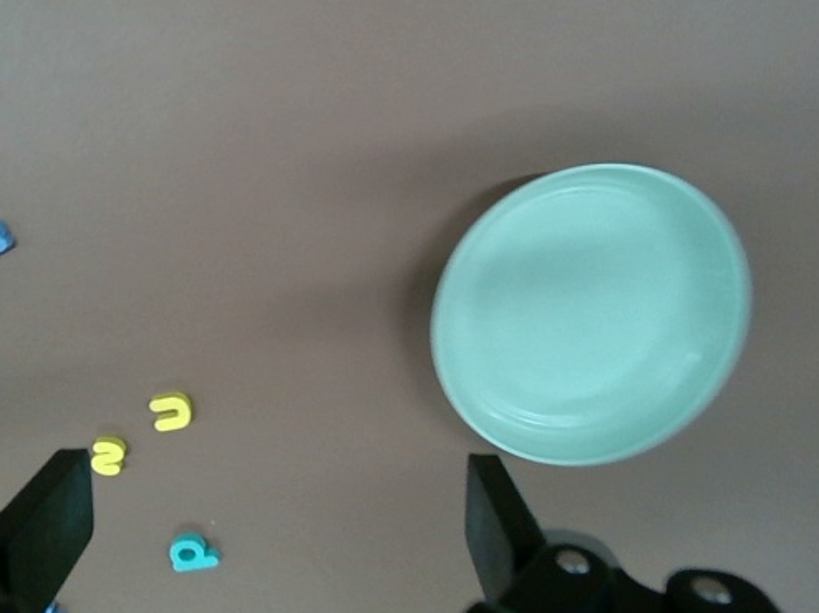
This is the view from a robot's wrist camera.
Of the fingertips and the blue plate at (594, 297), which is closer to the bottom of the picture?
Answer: The fingertips
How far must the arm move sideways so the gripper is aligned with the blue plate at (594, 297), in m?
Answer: Right: 0.19 m
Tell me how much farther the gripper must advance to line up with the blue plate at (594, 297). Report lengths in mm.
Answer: Around 248 mm
